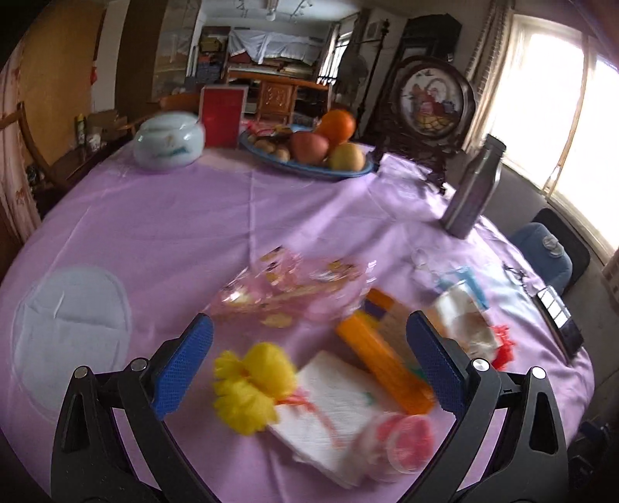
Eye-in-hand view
1. Quick check: how far is the white lidded bowl at pixel x=168, y=139 from the fruit plate at pixel x=310, y=163? Answer in cm.
about 26.5 centimetres
2. Quick check: how far is the metal bottle at pixel x=472, y=190 from the orange wrapper at pixel x=383, y=372? Answer in cm.
about 36.7 centimetres
3. Quick check: how far is the white napkin at pixel x=329, y=399 from the red box at pixel x=223, y=116? Answer in cm.
about 50.7 centimetres
4. Quick check: how far is pixel x=364, y=79 from the yellow pom-pom at pixel x=252, y=387? Answer in cm.
about 276.8 centimetres
5. Quick check: how far is the purple tablecloth at pixel x=163, y=217 from pixel x=410, y=301? Answer in cm.
about 30.2 centimetres
6. Quick check: how far is pixel x=259, y=355 from pixel x=478, y=207? Answer in cm.
about 43.5 centimetres
7. How far is the red box at pixel x=223, y=116 from me, looking through this camera? Answer in cm.
about 41.7 centimetres
8. the depth at the metal bottle at pixel x=472, y=190? Answer in cm.
about 34.8 centimetres
